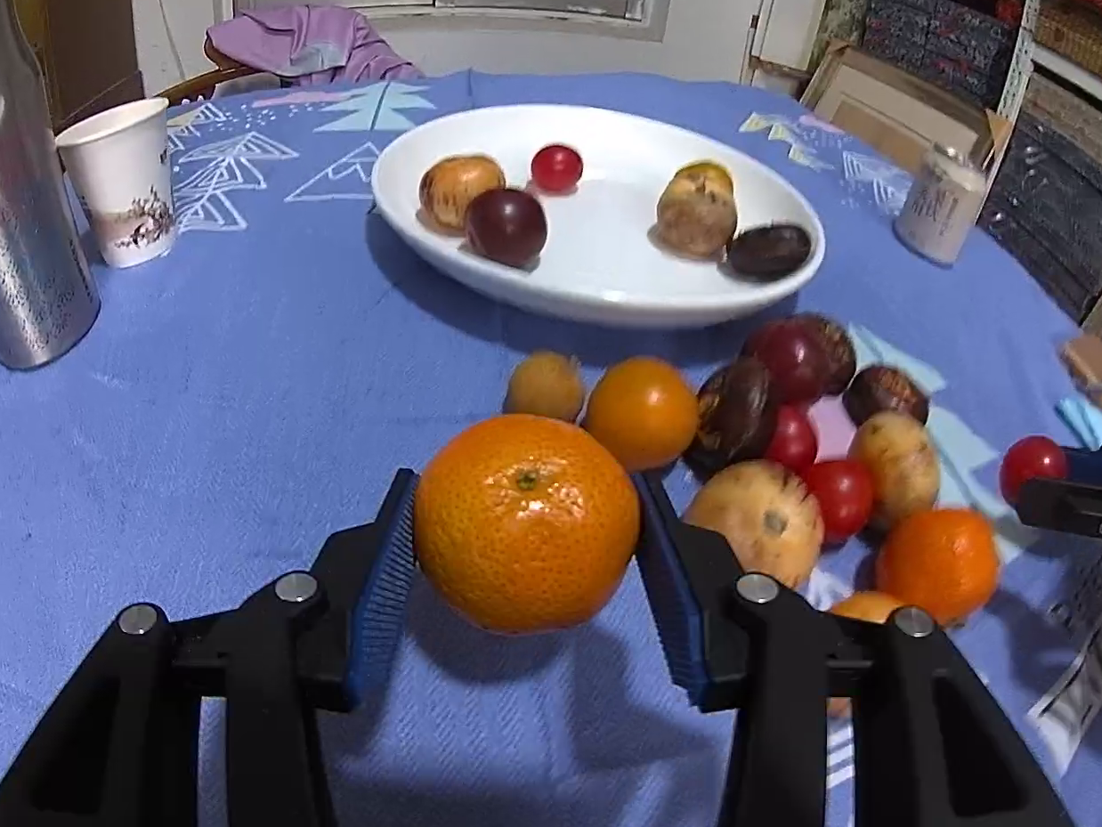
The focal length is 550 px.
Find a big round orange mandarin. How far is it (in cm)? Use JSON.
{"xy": [525, 515], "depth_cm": 9.4}
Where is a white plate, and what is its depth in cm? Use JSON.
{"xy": [600, 271], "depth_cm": 26.9}
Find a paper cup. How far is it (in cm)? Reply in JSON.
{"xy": [115, 154], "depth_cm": 21.2}
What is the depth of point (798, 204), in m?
0.302
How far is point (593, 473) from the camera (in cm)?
10.3
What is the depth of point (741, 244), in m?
0.259
